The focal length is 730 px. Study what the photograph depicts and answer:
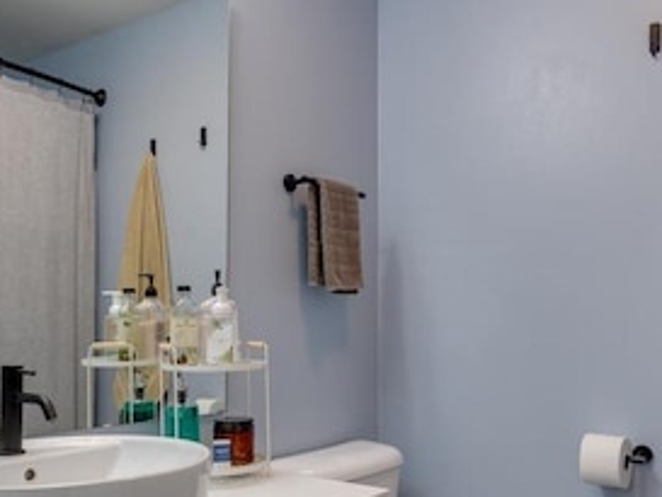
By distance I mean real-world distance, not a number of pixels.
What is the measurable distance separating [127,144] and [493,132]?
117 centimetres

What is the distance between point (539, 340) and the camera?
7.17ft

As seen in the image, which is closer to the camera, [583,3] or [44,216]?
[44,216]

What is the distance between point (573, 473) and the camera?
2084 mm

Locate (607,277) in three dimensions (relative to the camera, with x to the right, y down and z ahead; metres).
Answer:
(0.78, 0.09, 2.09)

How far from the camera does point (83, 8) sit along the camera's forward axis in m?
1.64

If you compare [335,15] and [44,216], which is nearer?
[44,216]

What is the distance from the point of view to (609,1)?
2.17 metres

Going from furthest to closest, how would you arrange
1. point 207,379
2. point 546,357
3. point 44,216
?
point 546,357 → point 207,379 → point 44,216

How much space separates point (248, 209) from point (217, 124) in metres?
0.24

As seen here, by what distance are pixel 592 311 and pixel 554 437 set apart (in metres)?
0.39

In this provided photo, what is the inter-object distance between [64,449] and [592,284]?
151 cm

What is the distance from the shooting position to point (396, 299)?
2483 mm

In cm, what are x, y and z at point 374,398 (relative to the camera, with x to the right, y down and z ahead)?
(15, 52, 246)

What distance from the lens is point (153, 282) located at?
67.9 inches

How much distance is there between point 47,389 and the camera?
4.82 ft

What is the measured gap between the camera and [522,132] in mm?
2288

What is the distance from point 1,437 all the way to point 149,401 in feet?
1.50

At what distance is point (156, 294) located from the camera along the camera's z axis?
1.73 m

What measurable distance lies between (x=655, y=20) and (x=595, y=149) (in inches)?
14.4

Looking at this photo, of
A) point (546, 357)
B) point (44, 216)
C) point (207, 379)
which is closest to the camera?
point (44, 216)

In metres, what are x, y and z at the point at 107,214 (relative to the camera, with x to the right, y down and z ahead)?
(-0.50, -0.07, 1.63)

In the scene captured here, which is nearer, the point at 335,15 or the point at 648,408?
the point at 648,408
